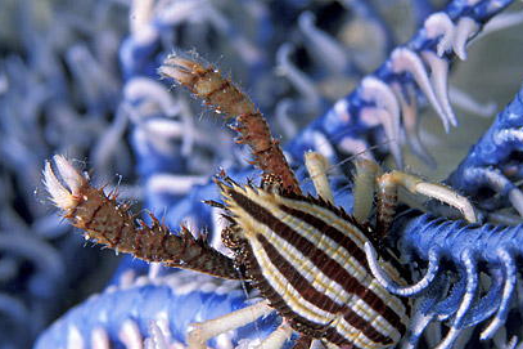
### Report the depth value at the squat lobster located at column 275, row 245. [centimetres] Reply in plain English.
Looking through the camera, the squat lobster located at column 275, row 245 is about 4.7 centimetres away.

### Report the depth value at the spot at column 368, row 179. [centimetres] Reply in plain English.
Looking through the camera, the spot at column 368, row 179 is about 5.3 centimetres away.

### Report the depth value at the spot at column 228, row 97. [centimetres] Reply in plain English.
Looking through the camera, the spot at column 228, row 97 is about 5.0 centimetres away.

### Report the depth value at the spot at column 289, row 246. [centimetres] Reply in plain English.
Looking through the camera, the spot at column 289, row 246 is about 4.7 centimetres away.

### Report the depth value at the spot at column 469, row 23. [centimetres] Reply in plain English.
Looking through the camera, the spot at column 469, row 23 is about 5.3 centimetres away.

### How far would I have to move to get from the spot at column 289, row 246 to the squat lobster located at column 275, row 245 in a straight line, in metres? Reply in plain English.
The squat lobster located at column 275, row 245 lies at a distance from the spot at column 289, row 246 of about 0.001 metres.

